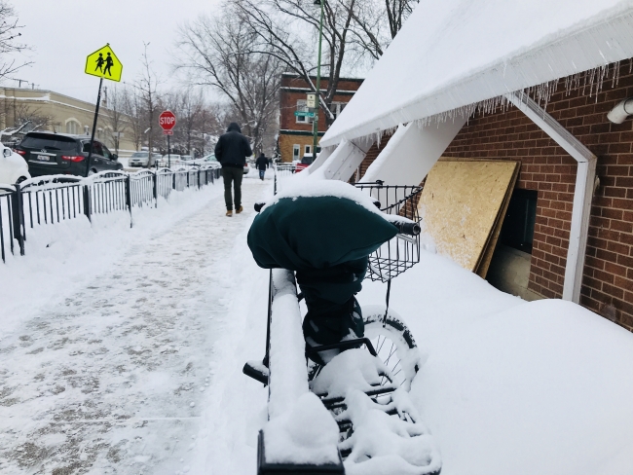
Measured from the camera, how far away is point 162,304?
4918 mm

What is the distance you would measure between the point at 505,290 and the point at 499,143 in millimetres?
1602

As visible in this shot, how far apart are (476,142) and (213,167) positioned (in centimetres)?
1770

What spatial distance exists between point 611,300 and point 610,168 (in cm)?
92

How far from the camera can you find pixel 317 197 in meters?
1.70

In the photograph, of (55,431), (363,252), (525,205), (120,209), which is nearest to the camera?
(363,252)

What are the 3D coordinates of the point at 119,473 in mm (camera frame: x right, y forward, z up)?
(-1037, 2398, -1242)

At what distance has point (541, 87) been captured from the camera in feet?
10.3

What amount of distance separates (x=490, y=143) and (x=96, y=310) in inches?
182

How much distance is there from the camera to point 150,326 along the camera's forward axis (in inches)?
170

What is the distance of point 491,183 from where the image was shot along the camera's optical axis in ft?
16.0

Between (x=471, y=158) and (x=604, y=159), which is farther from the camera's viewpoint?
(x=471, y=158)

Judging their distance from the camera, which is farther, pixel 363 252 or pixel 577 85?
pixel 577 85

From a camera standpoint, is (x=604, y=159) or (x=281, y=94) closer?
(x=604, y=159)

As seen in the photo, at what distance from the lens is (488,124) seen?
525 cm

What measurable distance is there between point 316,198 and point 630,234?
2429 mm

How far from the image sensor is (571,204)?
12.2 feet

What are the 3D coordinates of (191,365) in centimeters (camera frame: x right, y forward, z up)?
(-99, 360, -101)

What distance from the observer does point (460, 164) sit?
5711 mm

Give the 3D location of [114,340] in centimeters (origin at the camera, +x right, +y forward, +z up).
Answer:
(-176, 398, -90)

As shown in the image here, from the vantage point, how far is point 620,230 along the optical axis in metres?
3.09

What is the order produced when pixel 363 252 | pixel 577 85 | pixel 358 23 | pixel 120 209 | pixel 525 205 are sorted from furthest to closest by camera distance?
pixel 358 23 → pixel 120 209 → pixel 525 205 → pixel 577 85 → pixel 363 252

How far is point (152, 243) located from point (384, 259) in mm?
6194
